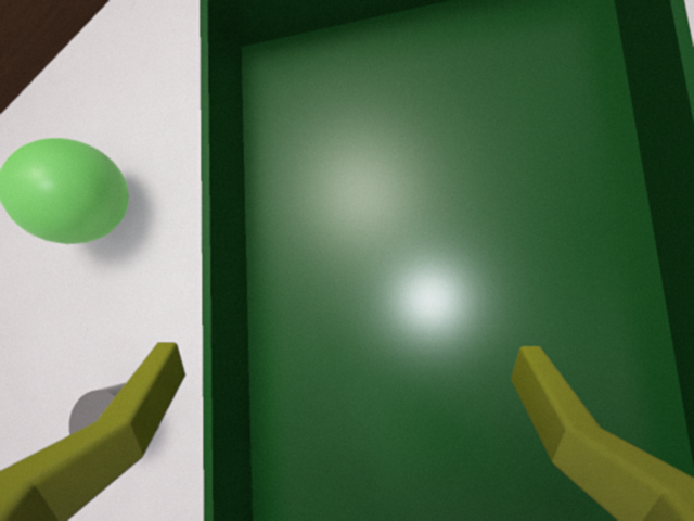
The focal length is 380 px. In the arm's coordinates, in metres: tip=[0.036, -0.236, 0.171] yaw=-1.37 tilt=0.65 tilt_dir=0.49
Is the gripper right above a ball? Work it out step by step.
Ball: pixel (63, 191)
Spot straight below the gripper: (383, 338)
Error right in the image: about -0.149 m
Error up in the image: about 0.068 m
Image right, in the arm's axes = (cos(yaw), sin(yaw)) = (cos(-1.37), sin(-1.37)) = (0.199, -0.980)
Image up, in the arm's axes = (-sin(yaw), cos(yaw)) = (0.980, 0.199)
Move = error right * image right + error up * image up = -0.149 * (0.199, -0.980) + 0.068 * (0.980, 0.199) = (0.037, 0.160) m
Target = tip + move = (0.036, -0.236) + (0.037, 0.160) = (0.073, -0.076) m
Distance to move = sqrt(0.037^2 + 0.160^2) = 0.164 m
Lined up (within 0.02 m)? 0.164 >= 0.02, so no
